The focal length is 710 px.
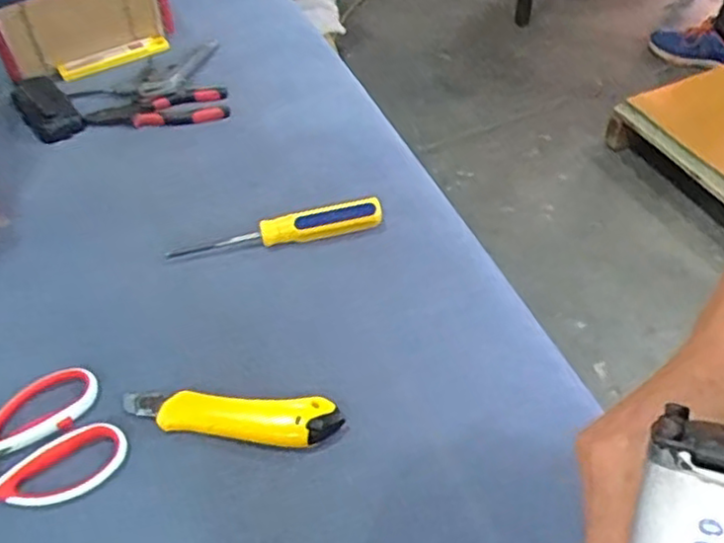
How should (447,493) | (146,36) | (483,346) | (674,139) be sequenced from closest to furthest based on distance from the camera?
(447,493)
(483,346)
(146,36)
(674,139)

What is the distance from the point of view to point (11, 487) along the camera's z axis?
50.5 centimetres

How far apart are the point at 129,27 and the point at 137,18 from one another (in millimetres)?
15

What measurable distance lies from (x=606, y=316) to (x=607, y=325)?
1.03 inches

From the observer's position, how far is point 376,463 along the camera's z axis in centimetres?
51.5

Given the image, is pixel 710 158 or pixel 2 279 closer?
pixel 2 279

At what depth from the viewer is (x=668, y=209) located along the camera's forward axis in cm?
174.6

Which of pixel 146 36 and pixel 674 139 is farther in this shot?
pixel 674 139

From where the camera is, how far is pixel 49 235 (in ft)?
2.214

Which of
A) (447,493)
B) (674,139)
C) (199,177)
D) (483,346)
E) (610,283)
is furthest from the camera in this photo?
(674,139)

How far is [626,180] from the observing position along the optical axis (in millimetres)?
1818

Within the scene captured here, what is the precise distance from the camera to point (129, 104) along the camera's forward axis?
2.648ft

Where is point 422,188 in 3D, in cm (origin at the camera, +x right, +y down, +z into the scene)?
(6.4, -8.8, 74.8)

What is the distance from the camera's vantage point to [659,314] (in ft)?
5.042

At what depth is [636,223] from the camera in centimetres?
171.7

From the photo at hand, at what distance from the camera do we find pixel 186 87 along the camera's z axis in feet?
2.717

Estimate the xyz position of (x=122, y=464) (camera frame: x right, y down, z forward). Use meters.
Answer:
(-0.173, 0.140, 0.512)

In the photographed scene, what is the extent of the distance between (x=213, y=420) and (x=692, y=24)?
2164mm

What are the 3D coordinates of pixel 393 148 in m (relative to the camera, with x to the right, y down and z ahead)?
(0.036, -0.141, 0.812)

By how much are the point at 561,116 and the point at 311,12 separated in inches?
31.36

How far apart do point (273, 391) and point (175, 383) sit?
0.263 ft

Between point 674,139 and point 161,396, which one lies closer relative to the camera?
point 161,396

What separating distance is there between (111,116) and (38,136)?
0.081 m
